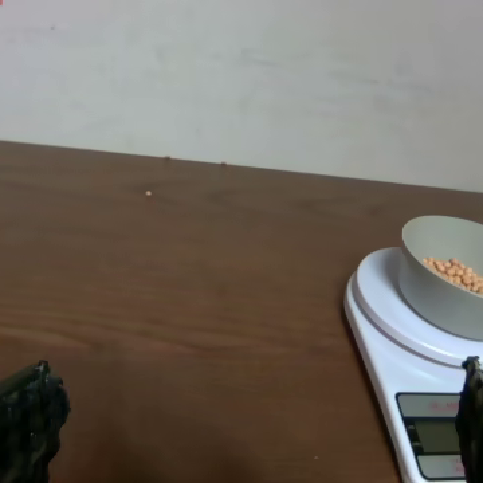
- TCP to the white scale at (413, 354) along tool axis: 175 millimetres
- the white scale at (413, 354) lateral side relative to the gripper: right
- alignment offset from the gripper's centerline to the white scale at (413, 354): right by 106 millimetres / down by 140 millimetres
